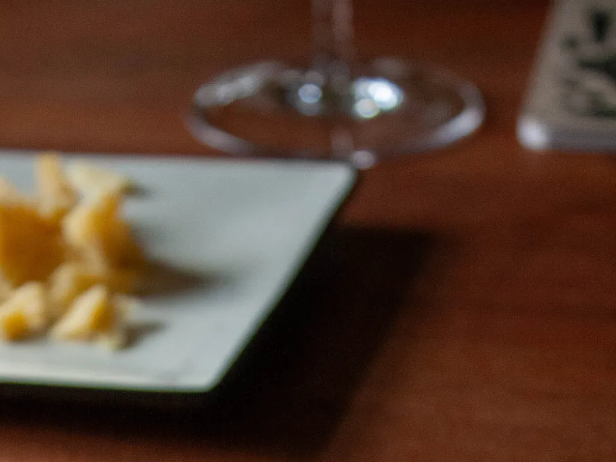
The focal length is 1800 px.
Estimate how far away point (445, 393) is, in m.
0.343
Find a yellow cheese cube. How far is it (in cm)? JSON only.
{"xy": [15, 244], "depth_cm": 37.2}
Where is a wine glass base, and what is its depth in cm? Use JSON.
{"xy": [337, 116], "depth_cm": 47.2}
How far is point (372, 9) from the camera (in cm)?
56.2
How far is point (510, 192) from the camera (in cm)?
42.0
